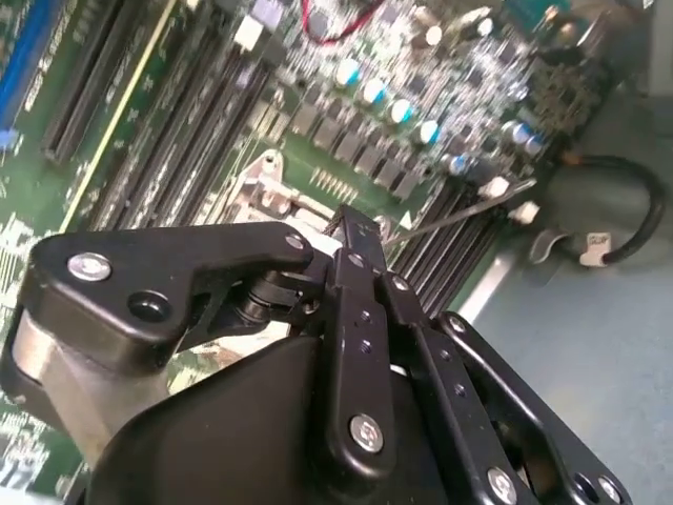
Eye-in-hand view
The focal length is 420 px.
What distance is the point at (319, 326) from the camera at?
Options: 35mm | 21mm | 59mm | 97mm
97mm
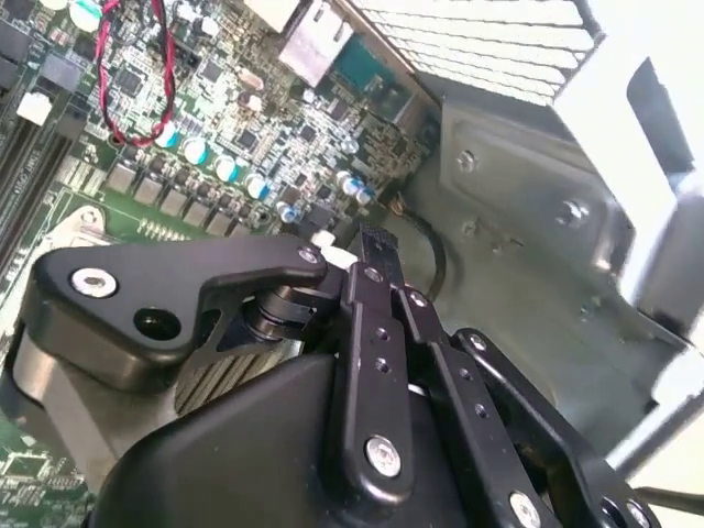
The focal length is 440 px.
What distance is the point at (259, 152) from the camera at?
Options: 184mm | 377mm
184mm
